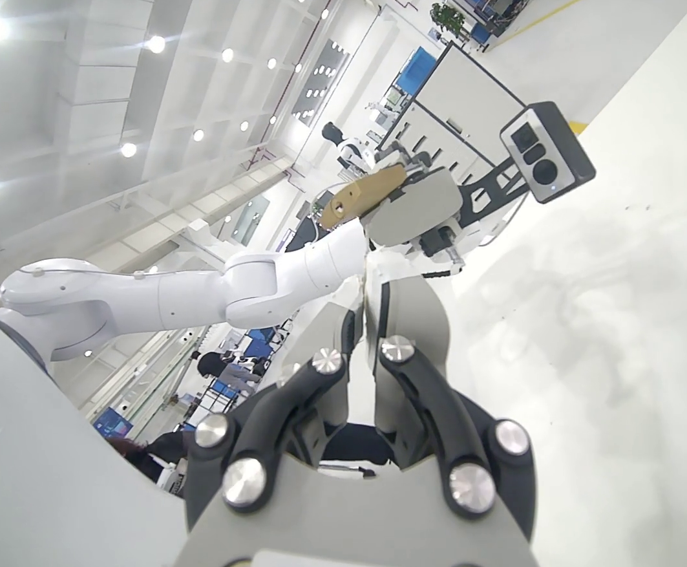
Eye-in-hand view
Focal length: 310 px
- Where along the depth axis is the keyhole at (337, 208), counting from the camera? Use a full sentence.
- The depth at the keyhole at (337, 208) is 0.17 m.
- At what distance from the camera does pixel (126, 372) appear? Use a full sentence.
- Pixel (126, 372) has a depth from the camera of 4.53 m.
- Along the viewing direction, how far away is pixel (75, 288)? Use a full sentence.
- The range from the camera to pixel (75, 288) is 0.41 m.
